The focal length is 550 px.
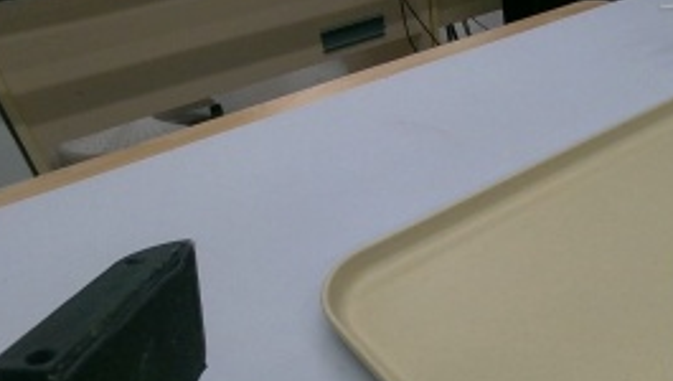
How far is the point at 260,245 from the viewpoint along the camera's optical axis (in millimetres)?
300

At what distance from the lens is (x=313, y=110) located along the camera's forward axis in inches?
18.21

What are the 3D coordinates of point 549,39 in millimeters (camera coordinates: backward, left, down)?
(-531, -208, -147)

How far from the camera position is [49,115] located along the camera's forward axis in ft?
4.287

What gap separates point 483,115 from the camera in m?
0.402

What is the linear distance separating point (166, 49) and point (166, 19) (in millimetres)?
69

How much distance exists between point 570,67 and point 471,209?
24.9 cm

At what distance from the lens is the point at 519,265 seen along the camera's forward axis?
0.245 meters

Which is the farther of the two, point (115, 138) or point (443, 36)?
point (443, 36)

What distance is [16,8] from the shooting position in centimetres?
120.7

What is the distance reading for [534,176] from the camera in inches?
11.69

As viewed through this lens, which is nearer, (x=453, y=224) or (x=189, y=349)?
(x=189, y=349)

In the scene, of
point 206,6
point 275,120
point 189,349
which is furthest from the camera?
point 206,6

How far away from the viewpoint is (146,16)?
1327mm

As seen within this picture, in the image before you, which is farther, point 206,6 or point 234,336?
point 206,6

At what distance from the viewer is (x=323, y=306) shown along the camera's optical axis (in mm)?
227

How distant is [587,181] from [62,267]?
0.295 meters

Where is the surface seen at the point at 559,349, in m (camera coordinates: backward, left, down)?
(-0.199, -0.085, 0.060)

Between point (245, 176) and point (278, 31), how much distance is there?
1182 mm

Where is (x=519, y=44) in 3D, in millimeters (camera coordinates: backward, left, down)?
(-534, -179, -142)

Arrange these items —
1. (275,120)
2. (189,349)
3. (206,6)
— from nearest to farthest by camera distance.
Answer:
1. (189,349)
2. (275,120)
3. (206,6)

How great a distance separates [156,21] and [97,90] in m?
0.208

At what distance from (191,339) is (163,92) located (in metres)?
1.398
